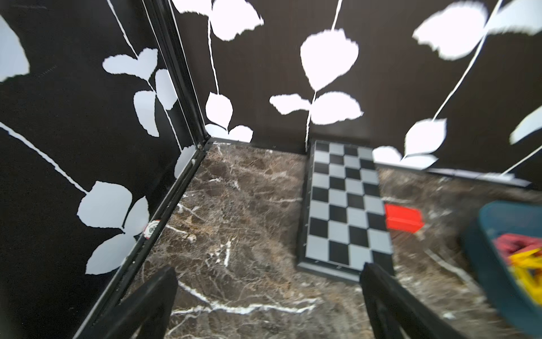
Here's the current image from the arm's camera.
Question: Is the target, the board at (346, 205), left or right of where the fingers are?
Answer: right

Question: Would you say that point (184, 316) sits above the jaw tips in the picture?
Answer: no

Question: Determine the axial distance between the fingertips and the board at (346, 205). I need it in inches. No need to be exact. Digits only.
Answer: 8

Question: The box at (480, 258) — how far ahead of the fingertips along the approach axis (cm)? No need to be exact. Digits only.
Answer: 13

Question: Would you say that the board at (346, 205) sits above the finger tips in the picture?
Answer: yes

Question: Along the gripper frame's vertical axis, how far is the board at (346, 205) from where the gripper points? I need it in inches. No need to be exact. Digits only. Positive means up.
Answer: -5

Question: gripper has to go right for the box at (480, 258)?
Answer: yes

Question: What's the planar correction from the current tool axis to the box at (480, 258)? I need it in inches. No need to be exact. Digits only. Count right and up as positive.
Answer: 13, -6

